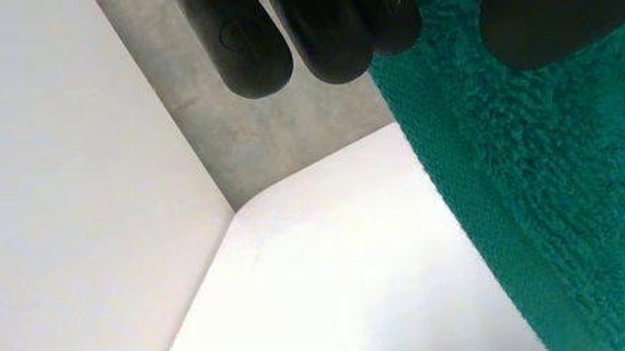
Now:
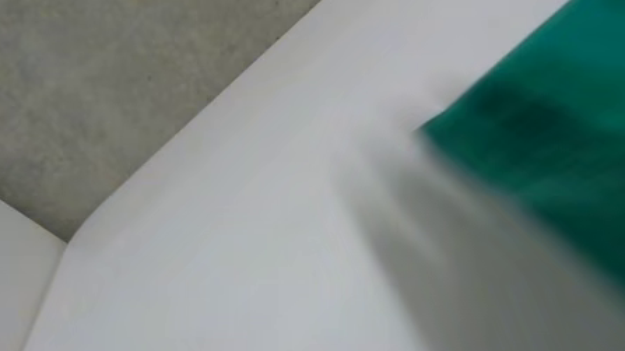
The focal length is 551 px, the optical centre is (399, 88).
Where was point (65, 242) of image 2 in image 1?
[233, 211]
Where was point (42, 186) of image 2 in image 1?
[229, 153]
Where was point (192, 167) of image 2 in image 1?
[378, 178]
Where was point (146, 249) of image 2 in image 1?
[329, 244]
